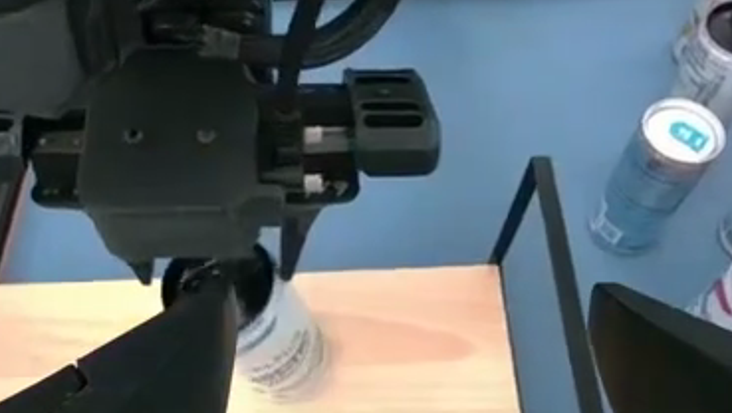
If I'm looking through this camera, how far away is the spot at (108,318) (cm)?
The depth is 46.0 cm.
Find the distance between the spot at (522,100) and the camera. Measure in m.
Roughly 0.628 m.
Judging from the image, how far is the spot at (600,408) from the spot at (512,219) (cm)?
About 13.5 cm, straight-line.
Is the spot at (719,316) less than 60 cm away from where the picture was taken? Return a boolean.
true
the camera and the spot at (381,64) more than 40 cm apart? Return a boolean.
true
